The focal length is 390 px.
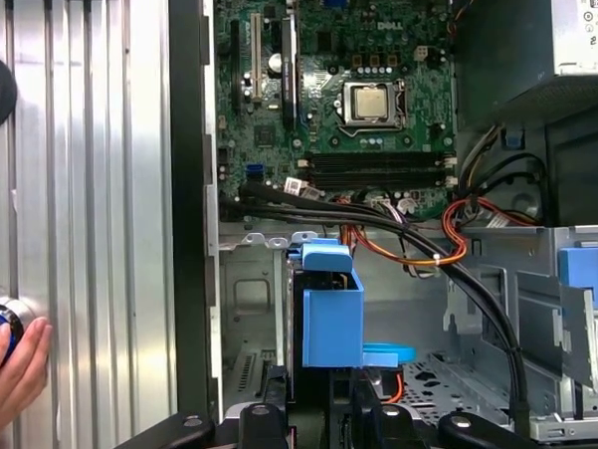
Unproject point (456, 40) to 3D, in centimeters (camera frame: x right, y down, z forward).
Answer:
(16.6, -19.4, 41.2)

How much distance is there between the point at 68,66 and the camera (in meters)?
0.41

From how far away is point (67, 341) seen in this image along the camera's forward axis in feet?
1.32

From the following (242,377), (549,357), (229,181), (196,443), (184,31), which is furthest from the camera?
(229,181)

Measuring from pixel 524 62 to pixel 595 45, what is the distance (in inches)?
1.71

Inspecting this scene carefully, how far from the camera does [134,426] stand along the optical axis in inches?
16.13

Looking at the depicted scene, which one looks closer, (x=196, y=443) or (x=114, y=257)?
(x=196, y=443)

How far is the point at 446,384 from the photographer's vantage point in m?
0.35

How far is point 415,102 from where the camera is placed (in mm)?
407

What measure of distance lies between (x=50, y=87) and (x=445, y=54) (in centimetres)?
41.4

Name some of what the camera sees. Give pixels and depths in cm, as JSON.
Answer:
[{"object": "green circuit board", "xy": [356, 71], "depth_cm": 40.1}, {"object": "slatted table", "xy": [89, 180], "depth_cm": 40.5}, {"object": "disk", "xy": [331, 325], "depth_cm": 12.6}, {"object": "open computer case", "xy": [189, 180], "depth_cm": 24.0}]

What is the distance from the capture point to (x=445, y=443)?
4.02 inches

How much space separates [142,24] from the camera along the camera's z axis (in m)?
0.41

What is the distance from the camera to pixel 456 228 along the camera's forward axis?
388 mm

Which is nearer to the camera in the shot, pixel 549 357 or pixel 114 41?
pixel 549 357

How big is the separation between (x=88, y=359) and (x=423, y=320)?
353 millimetres

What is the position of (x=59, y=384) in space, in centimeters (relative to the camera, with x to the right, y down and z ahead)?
(-24.8, 16.6, 40.1)

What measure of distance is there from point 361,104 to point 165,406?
371mm
